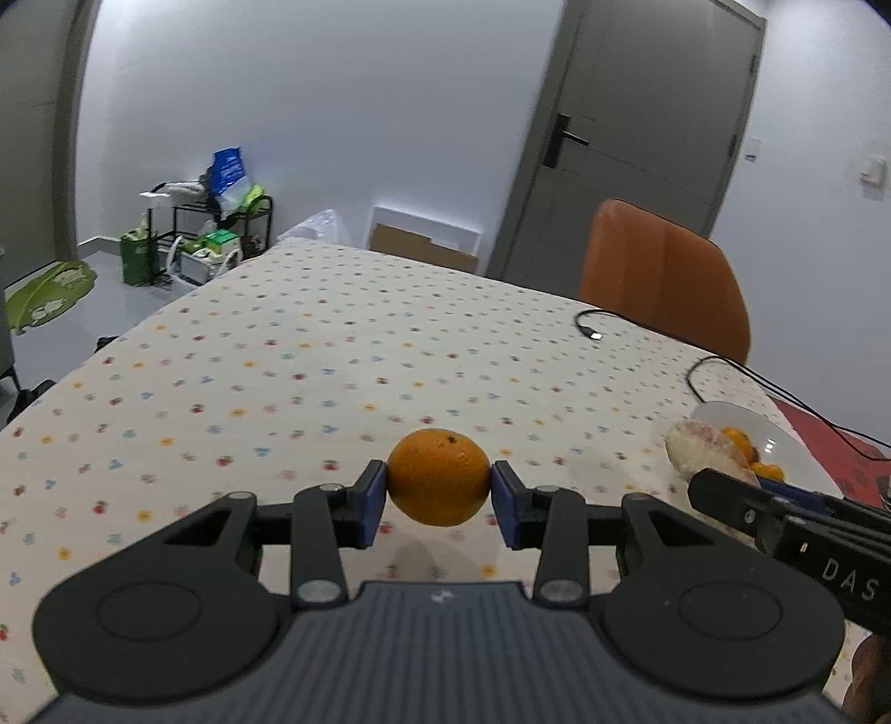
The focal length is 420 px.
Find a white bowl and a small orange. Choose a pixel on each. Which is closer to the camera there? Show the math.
White bowl: pixel (774, 446), depth: about 29.2 cm
Small orange: pixel (437, 471), depth: about 14.3 cm
Comparison: 14.3 < 29.2
Closer to the camera: small orange
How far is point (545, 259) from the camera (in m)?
1.661
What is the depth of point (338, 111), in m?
1.432
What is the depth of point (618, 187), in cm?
146.2
